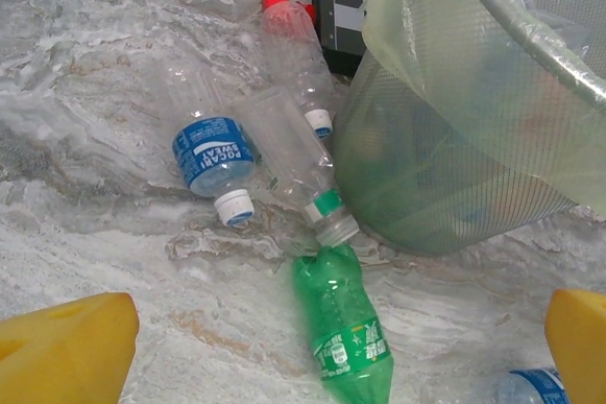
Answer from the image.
axial distance tip to the thin liner bag at pixel x=485, y=66 = 14 cm
the thin liner bag at pixel x=485, y=66 left/right from fingers = right by 7 cm
fingertip distance (the white-capped blue-label bottle at pixel x=215, y=155) = 28 cm
